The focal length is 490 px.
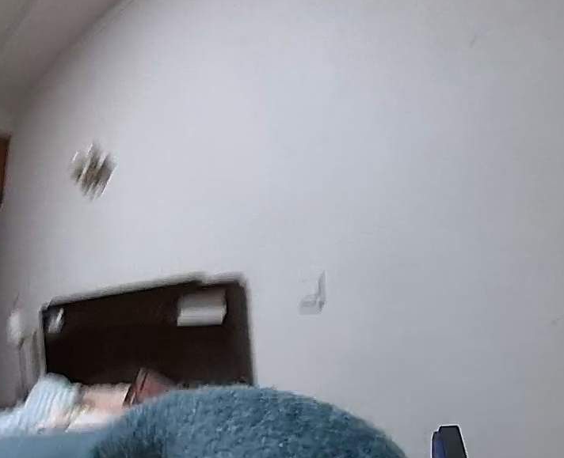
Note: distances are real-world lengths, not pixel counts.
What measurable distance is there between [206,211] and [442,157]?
858 millimetres

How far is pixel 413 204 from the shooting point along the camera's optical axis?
3.837 feet

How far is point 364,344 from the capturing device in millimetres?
1223

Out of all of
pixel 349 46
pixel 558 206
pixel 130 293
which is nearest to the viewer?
pixel 558 206

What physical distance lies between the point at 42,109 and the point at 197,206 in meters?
2.038

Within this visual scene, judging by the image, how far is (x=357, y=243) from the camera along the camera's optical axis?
1.264 m

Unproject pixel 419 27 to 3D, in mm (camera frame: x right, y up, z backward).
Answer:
(339, 559, -1203)

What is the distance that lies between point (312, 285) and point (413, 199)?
1.241 ft

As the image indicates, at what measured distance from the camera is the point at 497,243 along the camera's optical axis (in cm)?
102.0

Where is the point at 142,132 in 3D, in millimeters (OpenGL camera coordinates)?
(-611, 425, -2026)

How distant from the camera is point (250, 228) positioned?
1.530 m

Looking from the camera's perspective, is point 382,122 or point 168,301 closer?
point 382,122

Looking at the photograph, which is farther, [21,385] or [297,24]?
[21,385]

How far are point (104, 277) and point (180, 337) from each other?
0.676 metres

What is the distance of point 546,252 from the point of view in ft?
3.082

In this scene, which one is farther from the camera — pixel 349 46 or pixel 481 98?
pixel 349 46

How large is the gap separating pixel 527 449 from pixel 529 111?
78.9 centimetres

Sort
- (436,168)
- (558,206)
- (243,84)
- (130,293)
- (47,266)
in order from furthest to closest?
(47,266), (130,293), (243,84), (436,168), (558,206)

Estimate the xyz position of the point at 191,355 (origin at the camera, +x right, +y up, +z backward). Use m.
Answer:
(-0.323, -0.421, -1.620)

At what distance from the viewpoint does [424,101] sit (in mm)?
1175

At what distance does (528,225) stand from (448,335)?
0.324 metres

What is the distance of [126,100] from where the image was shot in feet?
7.116

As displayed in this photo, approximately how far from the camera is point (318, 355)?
1314 millimetres
